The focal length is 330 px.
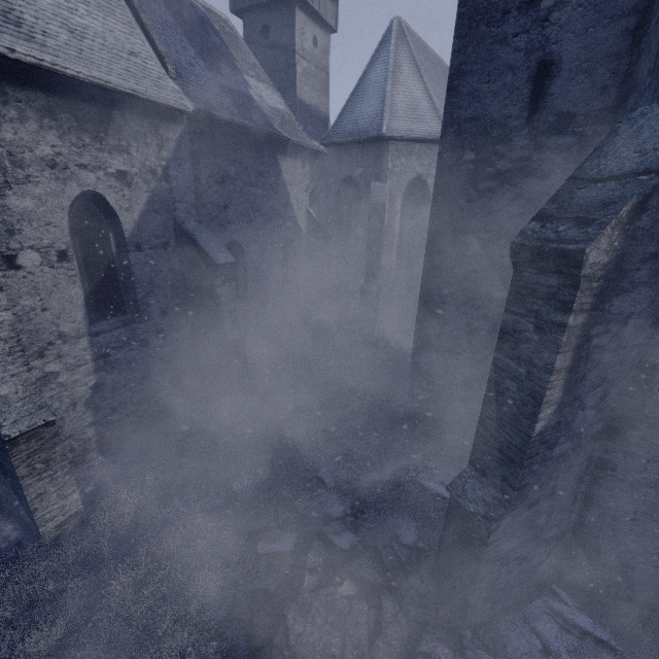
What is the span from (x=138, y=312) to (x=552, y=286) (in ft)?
25.4

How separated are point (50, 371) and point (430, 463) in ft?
25.5

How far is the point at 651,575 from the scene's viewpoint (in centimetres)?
399

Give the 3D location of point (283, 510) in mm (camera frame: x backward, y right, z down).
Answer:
(-5820, -809, 3192)

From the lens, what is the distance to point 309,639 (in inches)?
144

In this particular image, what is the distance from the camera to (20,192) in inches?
207

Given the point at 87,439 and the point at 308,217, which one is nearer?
the point at 87,439

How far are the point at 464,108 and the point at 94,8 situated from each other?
7.29m

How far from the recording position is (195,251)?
7645 millimetres

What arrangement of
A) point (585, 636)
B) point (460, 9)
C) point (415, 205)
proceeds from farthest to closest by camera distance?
point (415, 205)
point (460, 9)
point (585, 636)

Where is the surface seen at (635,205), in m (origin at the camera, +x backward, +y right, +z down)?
(-2.55, 2.37, -0.96)

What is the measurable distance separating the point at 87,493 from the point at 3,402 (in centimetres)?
263

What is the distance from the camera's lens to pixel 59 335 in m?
6.10

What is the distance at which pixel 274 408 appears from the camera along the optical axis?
28.1ft

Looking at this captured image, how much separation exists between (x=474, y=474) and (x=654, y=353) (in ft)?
7.31

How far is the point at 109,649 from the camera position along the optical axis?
385cm

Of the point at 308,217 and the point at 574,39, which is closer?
the point at 574,39

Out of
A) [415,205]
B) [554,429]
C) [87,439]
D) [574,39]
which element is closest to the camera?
[554,429]

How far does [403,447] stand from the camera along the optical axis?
716cm

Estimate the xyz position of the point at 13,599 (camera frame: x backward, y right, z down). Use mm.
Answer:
(-4164, -3988, 3416)

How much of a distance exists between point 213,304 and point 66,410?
11.6 ft

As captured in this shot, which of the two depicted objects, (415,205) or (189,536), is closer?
(189,536)

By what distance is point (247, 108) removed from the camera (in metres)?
9.85
